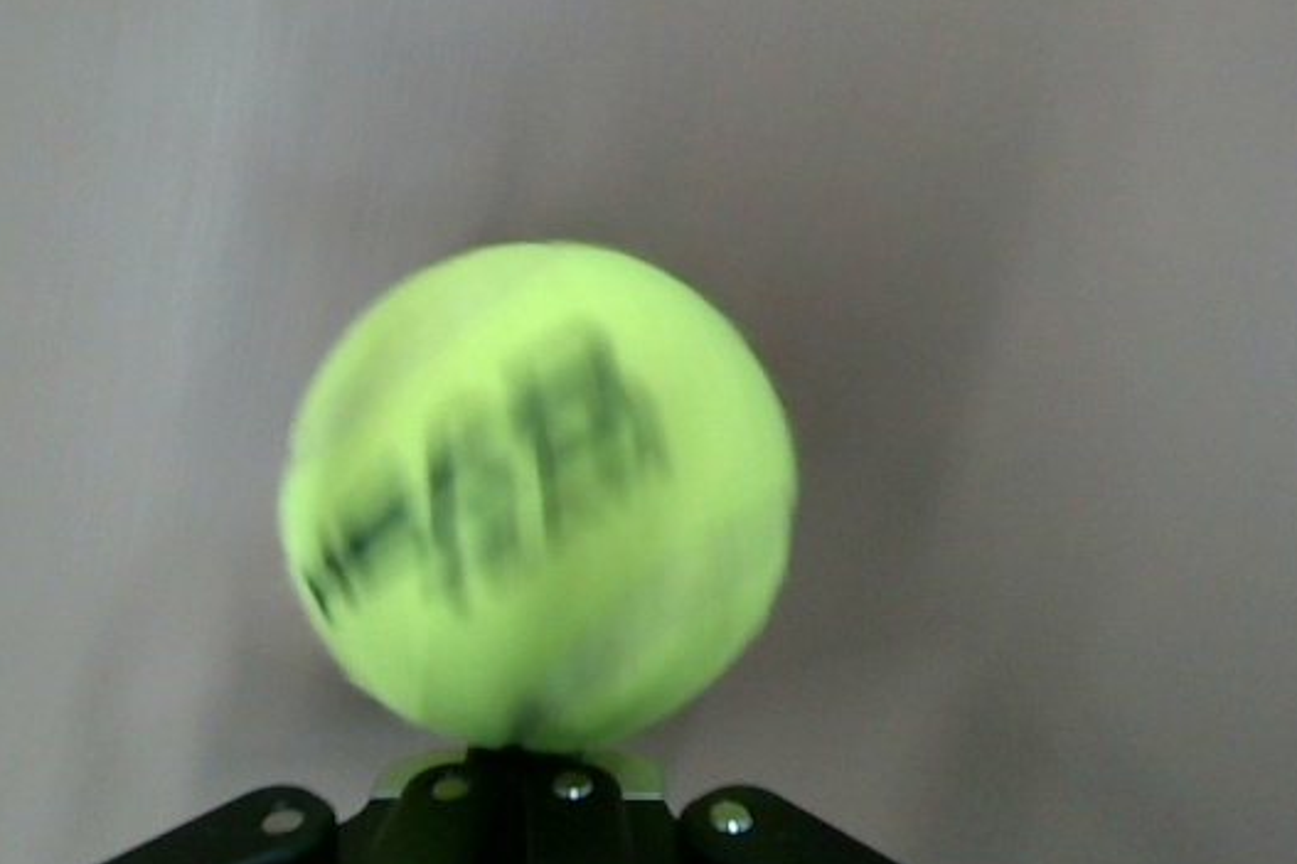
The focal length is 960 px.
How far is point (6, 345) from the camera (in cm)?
14.7
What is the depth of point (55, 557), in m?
0.152
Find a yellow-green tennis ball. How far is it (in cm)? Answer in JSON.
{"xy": [540, 486], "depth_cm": 11.6}
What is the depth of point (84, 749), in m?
0.155
